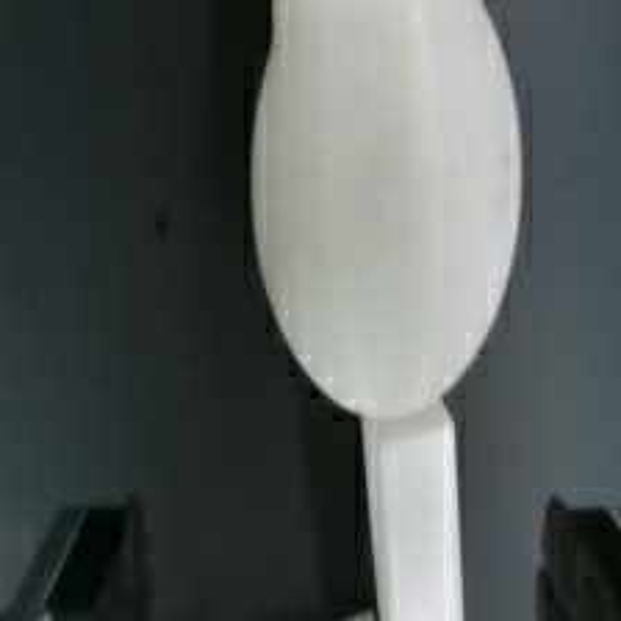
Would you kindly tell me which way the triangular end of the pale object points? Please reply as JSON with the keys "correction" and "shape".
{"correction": "The wide end of the pale object is not triangular.", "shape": "rounded oval"}
distance camera pixel (20,259)
Reply in plain English.
The range from the camera to pixel (20,259) is 12.7 cm.
Can you tell how far pixel (578,170) is from the camera? Reply in plain English.
The depth of pixel (578,170) is 13.9 cm.
What depth would a depth sensor at the camera report for the narrow stem at (417,514)? Reply in plain English.
The camera sees the narrow stem at (417,514) at a depth of 11.9 cm.
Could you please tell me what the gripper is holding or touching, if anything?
The gripper does not appear to be holding or touching anything, as its two jaws are apart with a clear gap beside each.
depth check: the spot at (375,209) beyond pixel (178,192)?
No.
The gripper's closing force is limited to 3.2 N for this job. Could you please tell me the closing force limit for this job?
3.2 N
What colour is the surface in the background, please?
Dark grey
